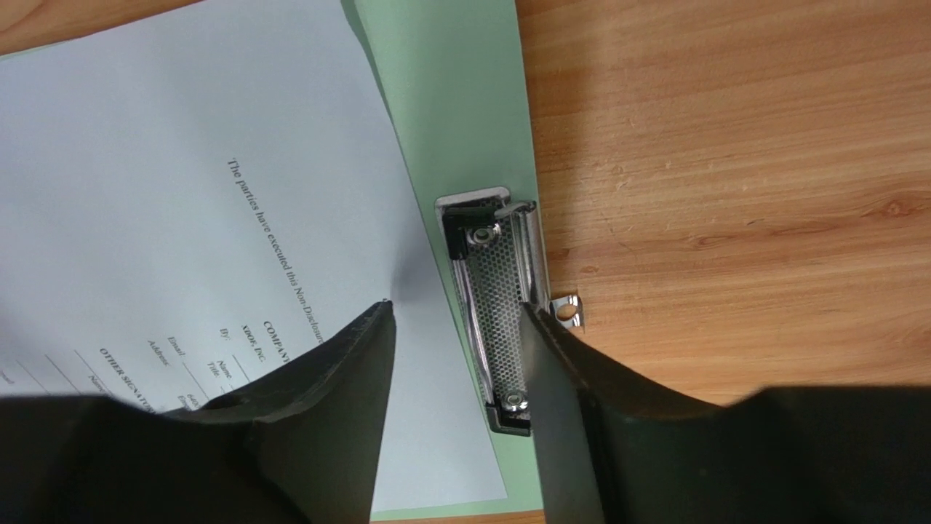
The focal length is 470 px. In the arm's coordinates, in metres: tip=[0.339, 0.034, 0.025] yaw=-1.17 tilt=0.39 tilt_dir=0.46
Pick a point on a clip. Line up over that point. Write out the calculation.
Clip: at (497, 295)
Spot straight below the gripper: (458, 305)
Gap right in the image ≈ 0.012 m
Gap up in the image ≈ 0.005 m
Image right, in the arm's axes = (cos(yaw), sin(yaw)) = (cos(-1.17), sin(-1.17)) = (0.390, -0.921)
Image up, in the arm's axes = (-sin(yaw), cos(yaw)) = (0.921, 0.390)
Move = gap right * image right + gap up * image up = 0.012 * (0.390, -0.921) + 0.005 * (0.921, 0.390) = (0.009, -0.009) m
Target = tip + move = (0.339, 0.034) + (0.009, -0.009) = (0.348, 0.025) m
Length of the move = sqrt(0.009^2 + (-0.009)^2) = 0.013 m
Lined up before moving (within 0.02 m)? 0.013 < 0.02, so yes
